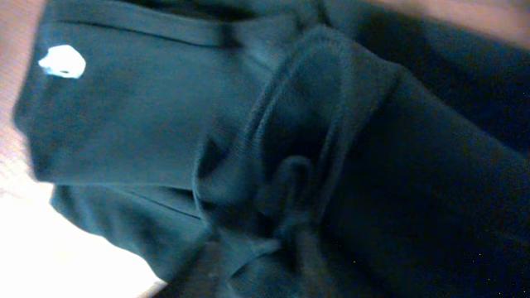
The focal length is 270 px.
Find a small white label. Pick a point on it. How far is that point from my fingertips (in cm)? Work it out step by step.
Where the fingertips would meet: at (261, 246), depth ≈ 9.5 cm
Small white label: at (63, 63), depth ≈ 13.7 cm
Forward = object depth - fingertip depth = 13.7 - 9.5 = 4.2 cm
Right of the fingertips ≈ -10.2 cm
Down from the fingertips ≈ -7.8 cm
Distance = sqrt(forward^2 + right^2 + down^2) = sqrt(4.2^2 + (-10.2)^2 + (-7.8)^2) = 13.5 cm
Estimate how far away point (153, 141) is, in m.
0.14
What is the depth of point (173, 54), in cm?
13.3
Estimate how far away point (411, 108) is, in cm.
10.9
